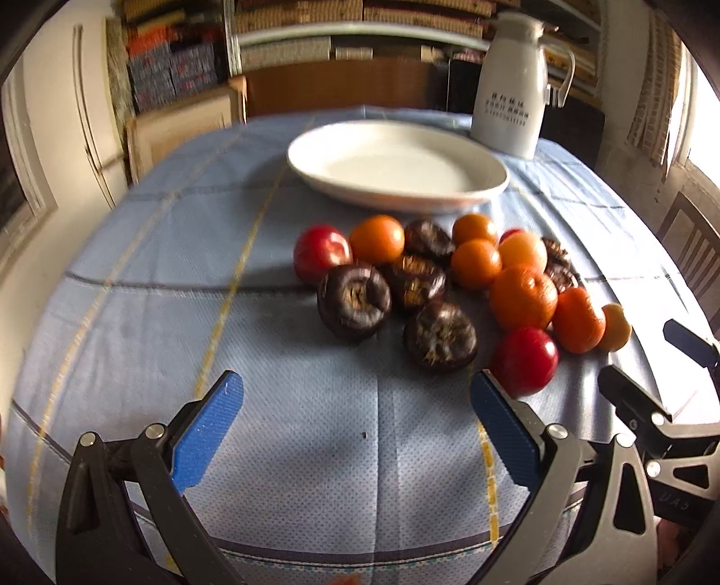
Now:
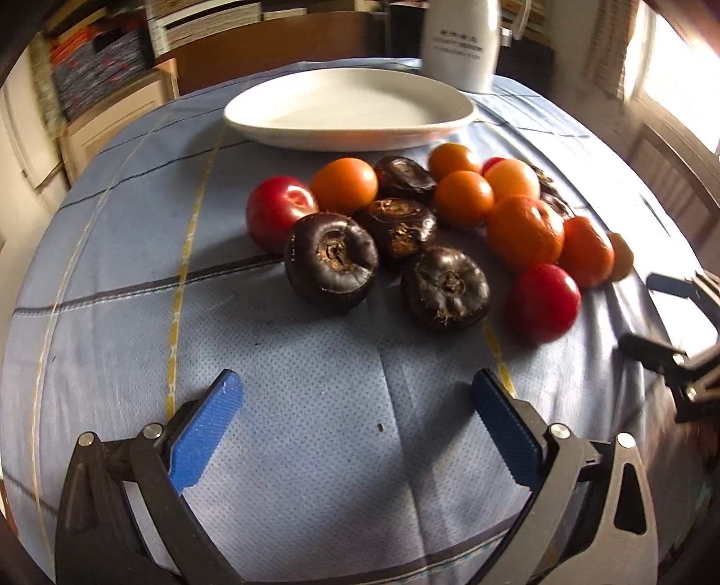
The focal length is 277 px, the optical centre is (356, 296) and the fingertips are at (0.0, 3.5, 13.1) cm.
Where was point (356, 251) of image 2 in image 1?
[373, 297]
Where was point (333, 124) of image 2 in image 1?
[377, 184]
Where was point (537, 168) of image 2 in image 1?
[556, 240]
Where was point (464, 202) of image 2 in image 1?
[474, 267]
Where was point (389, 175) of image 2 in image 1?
[415, 237]
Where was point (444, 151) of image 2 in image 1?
[467, 221]
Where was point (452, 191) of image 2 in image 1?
[465, 257]
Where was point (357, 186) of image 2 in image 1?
[386, 244]
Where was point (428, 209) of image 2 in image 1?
[441, 270]
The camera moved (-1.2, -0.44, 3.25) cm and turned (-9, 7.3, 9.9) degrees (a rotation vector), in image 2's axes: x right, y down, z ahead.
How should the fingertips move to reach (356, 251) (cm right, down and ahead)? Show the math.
Match in image 1: (373, 297)
Lens distortion: small
Corrected for the turn = (373, 297) rotated by (9, -7.3, -9.9) degrees = (334, 253)
Parallax in x = 334 - 356 = -22 px
Pixels from centre = 334 - 356 = -22 px
Depth = (focal length * move right - pixels from centre * move ahead) / parallax = (277 * (-1.2) - (-22) * 3.25) / (-22) = (-332.4 - (-71.5)) / (-22) = -260.9 / (-22) = 11.9 cm
Right of the camera = (x - centre x) * depth / focal length = (356 - 356) * 11.9 / 277 = 0.0 cm
Down from the camera = (y - centre y) * depth / focal length = (251 - 296) * 11.9 / 277 = -1.9 cm
From the fingertips = (right, down, depth) - fingertips = (0.0, -1.9, 11.9) - (0.0, 3.5, 13.1) = (0.0, -5.4, -1.2) cm
Would the fingertips close on that exact spot? no
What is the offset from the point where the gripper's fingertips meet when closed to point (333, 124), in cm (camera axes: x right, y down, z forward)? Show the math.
Match in image 1: (377, 184)
Lens distortion: too large to triangulate
Estimated depth: about 23.3 cm
Right of the camera: about -2.2 cm
Down from the camera: about -16.7 cm
From the fingertips = (right, down, depth) - fingertips = (-2.2, -16.7, 23.3) - (0.0, 3.5, 13.1) = (-2.2, -20.2, 10.2) cm
Would the fingertips close on that exact spot? no
